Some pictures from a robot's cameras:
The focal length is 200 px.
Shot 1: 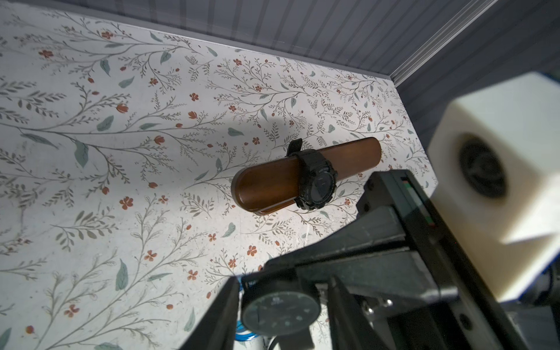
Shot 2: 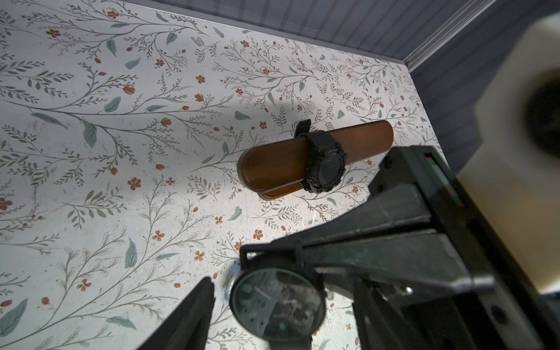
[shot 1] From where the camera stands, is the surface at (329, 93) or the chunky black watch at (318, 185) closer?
The chunky black watch at (318, 185)
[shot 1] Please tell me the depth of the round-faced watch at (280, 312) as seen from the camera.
9.0 centimeters
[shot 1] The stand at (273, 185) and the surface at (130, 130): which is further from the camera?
The surface at (130, 130)
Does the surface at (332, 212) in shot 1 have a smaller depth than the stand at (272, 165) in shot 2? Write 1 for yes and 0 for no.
0
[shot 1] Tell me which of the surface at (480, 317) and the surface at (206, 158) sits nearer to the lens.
The surface at (480, 317)
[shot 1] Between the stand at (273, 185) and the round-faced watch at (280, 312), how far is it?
12.7 centimeters
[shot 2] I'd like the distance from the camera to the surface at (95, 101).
29.3 centimeters
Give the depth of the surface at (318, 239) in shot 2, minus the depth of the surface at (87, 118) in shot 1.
-20.5 centimeters
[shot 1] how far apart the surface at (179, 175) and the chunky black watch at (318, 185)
22.9 centimeters
